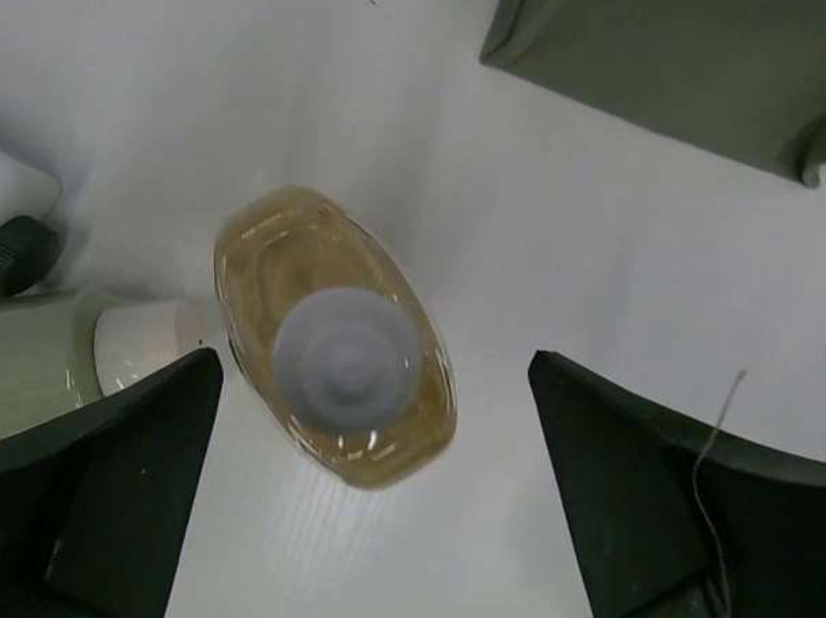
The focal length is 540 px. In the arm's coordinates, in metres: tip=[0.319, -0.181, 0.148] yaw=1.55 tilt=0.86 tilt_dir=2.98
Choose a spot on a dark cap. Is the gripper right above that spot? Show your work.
Dark cap: pixel (17, 255)
Spot straight below the gripper: (379, 369)
Error right in the picture: about -0.144 m
Error up in the picture: about 0.037 m
Picture right, in the arm's axes = (cos(yaw), sin(yaw)) = (cos(1.55), sin(1.55)) = (0.021, 1.000)
Picture up, in the arm's axes = (-sin(yaw), cos(yaw)) = (-1.000, 0.021)
Move = error right * picture right + error up * picture up = -0.144 * (0.021, 1.000) + 0.037 * (-1.000, 0.021) = (-0.040, -0.143) m
Target = tip + move = (0.319, -0.181) + (-0.040, -0.143) = (0.279, -0.324) m
Length of the move = sqrt((-0.040)^2 + (-0.143)^2) = 0.148 m
Lined up (within 0.02 m)? 0.148 >= 0.02, so no
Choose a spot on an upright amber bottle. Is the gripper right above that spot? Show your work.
Upright amber bottle: pixel (344, 338)
Spot straight below the gripper: (379, 369)
Error right in the picture: about -0.012 m
Error up in the picture: about 0.012 m
Picture right, in the arm's axes = (cos(yaw), sin(yaw)) = (cos(1.55), sin(1.55)) = (0.021, 1.000)
Picture up, in the arm's axes = (-sin(yaw), cos(yaw)) = (-1.000, 0.021)
Move = error right * picture right + error up * picture up = -0.012 * (0.021, 1.000) + 0.012 * (-1.000, 0.021) = (-0.012, -0.012) m
Target = tip + move = (0.319, -0.181) + (-0.012, -0.012) = (0.307, -0.193) m
Length of the move = sqrt((-0.012)^2 + (-0.012)^2) = 0.017 m
Lined up (within 0.02 m)? 0.017 < 0.02, so yes
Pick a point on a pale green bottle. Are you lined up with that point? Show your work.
Pale green bottle: pixel (25, 370)
Spot straight below the gripper: (379, 369)
Error right in the picture: about -0.126 m
Error up in the picture: about -0.010 m
Picture right, in the arm's axes = (cos(yaw), sin(yaw)) = (cos(1.55), sin(1.55)) = (0.021, 1.000)
Picture up, in the arm's axes = (-sin(yaw), cos(yaw)) = (-1.000, 0.021)
Move = error right * picture right + error up * picture up = -0.126 * (0.021, 1.000) + (-0.010) * (-1.000, 0.021) = (0.007, -0.126) m
Target = tip + move = (0.319, -0.181) + (0.007, -0.126) = (0.326, -0.307) m
Length of the move = sqrt(0.007^2 + (-0.126)^2) = 0.126 m
Lined up (within 0.02 m)? 0.126 >= 0.02, so no
